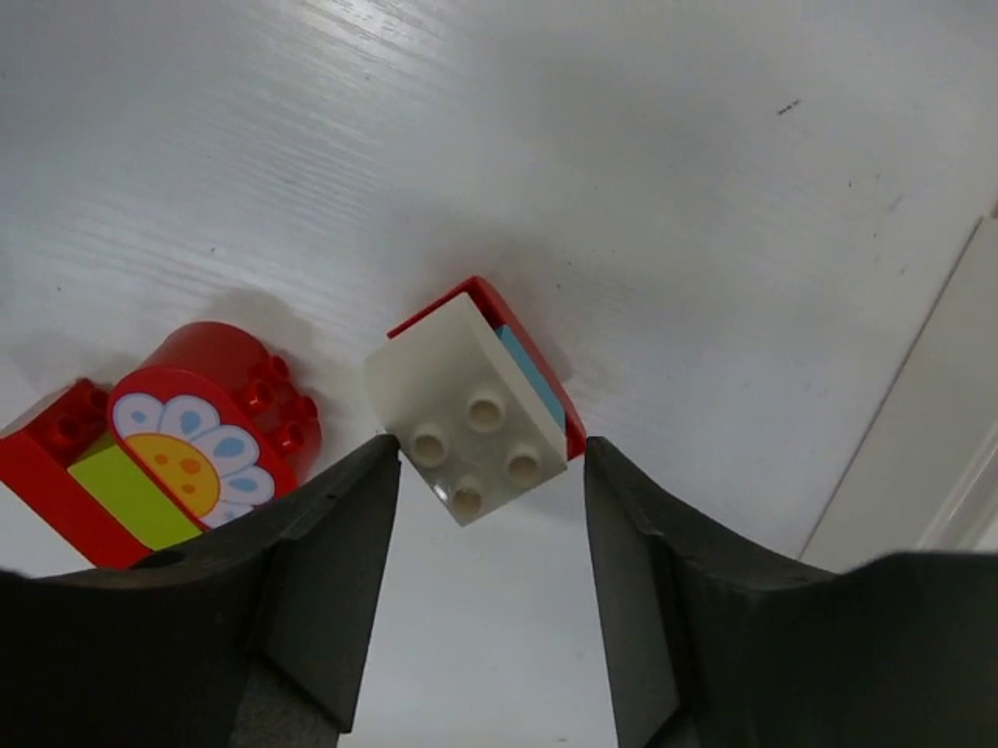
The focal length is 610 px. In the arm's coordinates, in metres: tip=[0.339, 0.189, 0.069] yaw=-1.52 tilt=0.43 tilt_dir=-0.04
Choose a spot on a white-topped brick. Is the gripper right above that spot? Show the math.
White-topped brick: pixel (474, 410)
Going straight down, the gripper lands at: (488, 448)
Gap right in the picture: about -0.003 m
Gap up in the picture: about 0.011 m
Picture right, in the arm's axes = (cos(yaw), sin(yaw)) = (cos(-1.52), sin(-1.52)) = (0.051, -0.999)
Picture up, in the arm's axes = (-sin(yaw), cos(yaw)) = (0.999, 0.051)
Move = gap right * picture right + gap up * picture up = -0.003 * (0.051, -0.999) + 0.011 * (0.999, 0.051) = (0.011, 0.004) m
Goal = tip + move = (0.339, 0.189) + (0.011, 0.004) = (0.350, 0.193) m
Distance to move = sqrt(0.011^2 + 0.004^2) = 0.012 m
Lined up (within 0.02 m)? 0.012 < 0.02, so yes
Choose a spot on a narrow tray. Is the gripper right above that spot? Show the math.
Narrow tray: pixel (972, 421)
Going straight down, the gripper lands at: (488, 448)
Gap right in the picture: about 0.139 m
Gap up in the picture: about -0.007 m, after correcting for the viewing angle (in raw pixels, the point is above the landing spot)
Picture right, in the arm's axes = (cos(yaw), sin(yaw)) = (cos(-1.52), sin(-1.52)) = (0.051, -0.999)
Picture up, in the arm's axes = (-sin(yaw), cos(yaw)) = (0.999, 0.051)
Move = gap right * picture right + gap up * picture up = 0.139 * (0.051, -0.999) + (-0.007) * (0.999, 0.051) = (0.000, -0.139) m
Goal = tip + move = (0.339, 0.189) + (0.000, -0.139) = (0.339, 0.050) m
Distance to move = sqrt(0.000^2 + (-0.139)^2) = 0.139 m
Lined up (within 0.02 m)? 0.139 >= 0.02, so no
